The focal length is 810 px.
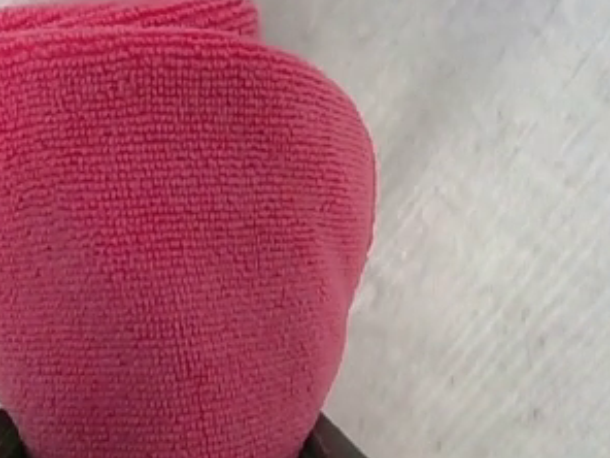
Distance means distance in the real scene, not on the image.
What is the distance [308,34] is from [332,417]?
90 millimetres

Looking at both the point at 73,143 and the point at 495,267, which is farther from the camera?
the point at 495,267

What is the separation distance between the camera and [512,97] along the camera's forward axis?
18.7cm

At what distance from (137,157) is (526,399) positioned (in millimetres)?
144

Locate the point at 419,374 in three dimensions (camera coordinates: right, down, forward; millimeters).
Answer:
(28, 36, 201)

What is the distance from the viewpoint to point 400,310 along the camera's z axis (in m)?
0.195

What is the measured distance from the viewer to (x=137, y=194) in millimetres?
98

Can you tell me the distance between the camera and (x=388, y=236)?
19.0 centimetres

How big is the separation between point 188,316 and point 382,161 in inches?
3.70

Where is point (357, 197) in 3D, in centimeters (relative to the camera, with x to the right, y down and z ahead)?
(0.7, -0.4, 11.9)

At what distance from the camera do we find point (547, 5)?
0.183 m

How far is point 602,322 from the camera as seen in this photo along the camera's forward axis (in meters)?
0.207

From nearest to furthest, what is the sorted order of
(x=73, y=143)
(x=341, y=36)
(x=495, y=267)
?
(x=73, y=143) → (x=341, y=36) → (x=495, y=267)

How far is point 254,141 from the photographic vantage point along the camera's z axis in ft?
0.340

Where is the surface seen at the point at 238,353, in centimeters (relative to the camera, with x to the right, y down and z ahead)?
(-0.9, 1.6, 10.3)

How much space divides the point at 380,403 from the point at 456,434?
0.075ft

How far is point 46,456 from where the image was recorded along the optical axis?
102mm

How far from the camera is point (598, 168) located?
0.641 ft

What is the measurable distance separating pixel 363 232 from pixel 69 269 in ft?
0.152

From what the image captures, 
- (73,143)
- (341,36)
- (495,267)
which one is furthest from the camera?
(495,267)

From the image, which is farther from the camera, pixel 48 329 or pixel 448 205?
pixel 448 205

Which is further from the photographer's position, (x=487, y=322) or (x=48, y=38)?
(x=487, y=322)
